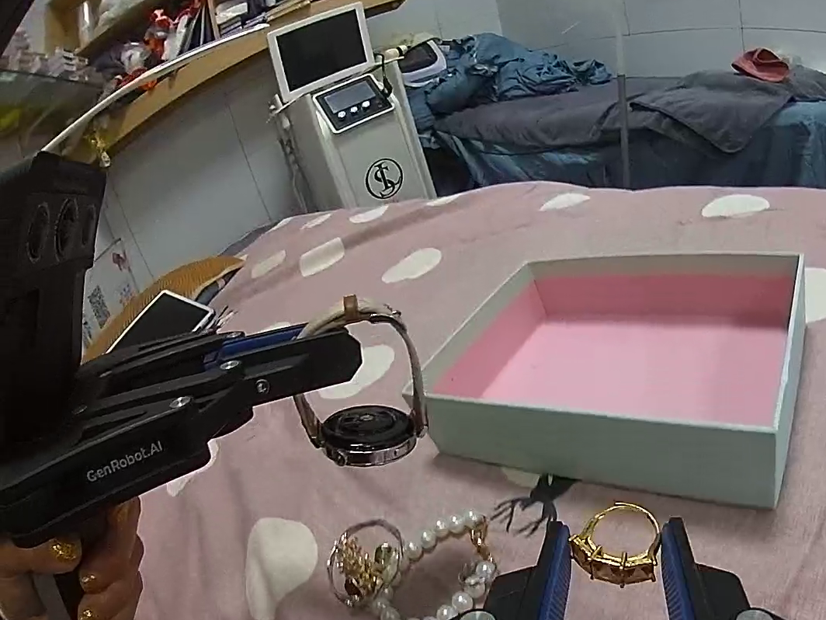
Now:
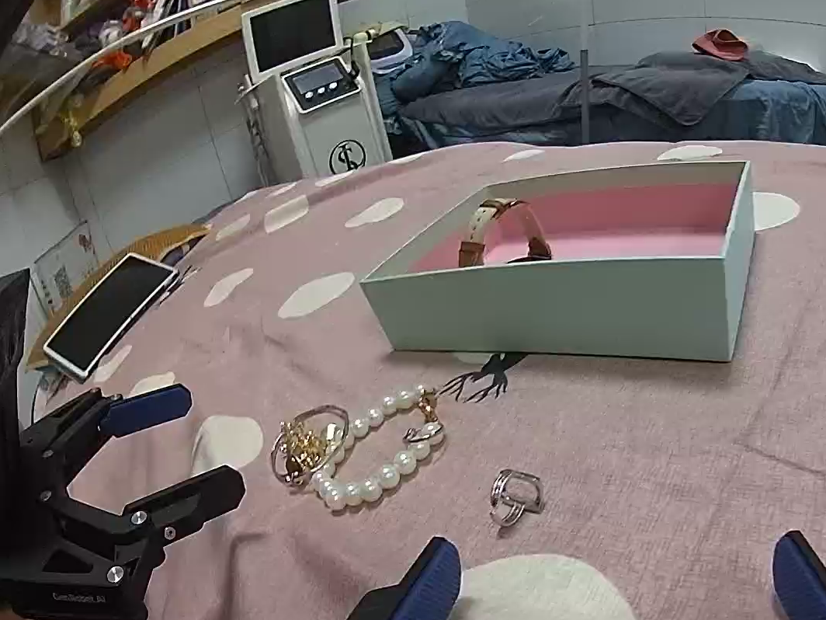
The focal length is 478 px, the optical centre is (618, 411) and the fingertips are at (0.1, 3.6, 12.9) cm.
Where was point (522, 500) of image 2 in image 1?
out of view
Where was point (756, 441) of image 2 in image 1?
[792, 609]
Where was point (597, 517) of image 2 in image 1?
out of view
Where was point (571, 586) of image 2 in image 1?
out of view
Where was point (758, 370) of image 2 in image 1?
[800, 521]
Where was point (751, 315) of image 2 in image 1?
[800, 445]
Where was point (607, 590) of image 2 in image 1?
out of view
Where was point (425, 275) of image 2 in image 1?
[477, 402]
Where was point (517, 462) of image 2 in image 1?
[569, 615]
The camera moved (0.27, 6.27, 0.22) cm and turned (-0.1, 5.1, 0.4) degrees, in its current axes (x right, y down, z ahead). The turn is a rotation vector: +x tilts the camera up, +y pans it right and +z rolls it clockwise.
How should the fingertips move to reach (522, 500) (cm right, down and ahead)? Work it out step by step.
Same point in image 1: out of view, so can't triangulate
Depth by eye: about 16.3 cm
Right of the camera = (x - centre x) * depth / focal length = (522 - 618) * 16.3 / 478 = -3.3 cm
Down from the camera = (y - centre y) * depth / focal length = (500 - 411) * 16.3 / 478 = 3.0 cm
Offset = (right, down, depth) - fingertips = (-3.3, 3.0, 16.3) - (0.1, 3.6, 12.9) = (-3.4, -0.6, 3.4) cm
Between the fingers? no
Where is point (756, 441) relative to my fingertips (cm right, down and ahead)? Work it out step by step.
Same point in image 1: (792, 609)
Lens distortion: too large to triangulate
Depth by eye: about 16.3 cm
Right of the camera: about 4.9 cm
Down from the camera: about 1.1 cm
Offset = (right, down, depth) - fingertips = (4.9, 1.1, 16.3) - (0.1, 3.6, 12.9) = (4.8, -2.5, 3.4) cm
Between the fingers? no
